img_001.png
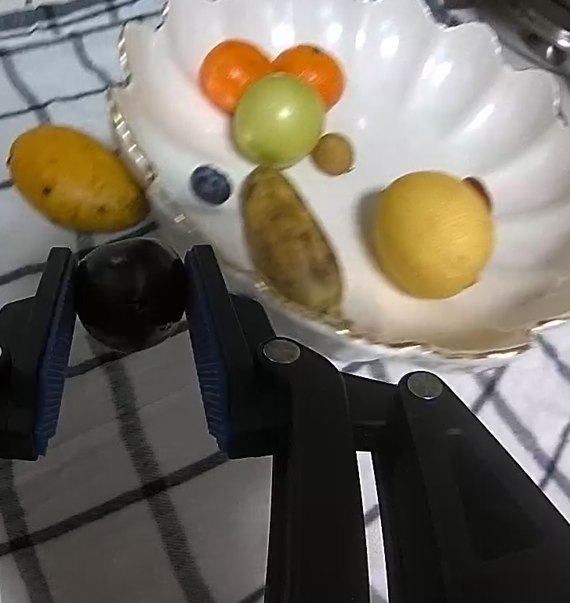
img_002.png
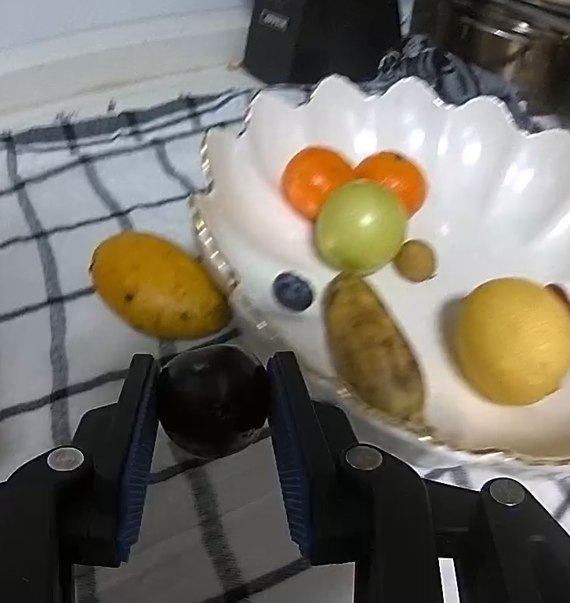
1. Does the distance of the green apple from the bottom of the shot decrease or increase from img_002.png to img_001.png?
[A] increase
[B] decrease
A
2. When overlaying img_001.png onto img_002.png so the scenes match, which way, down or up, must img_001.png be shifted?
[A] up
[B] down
B
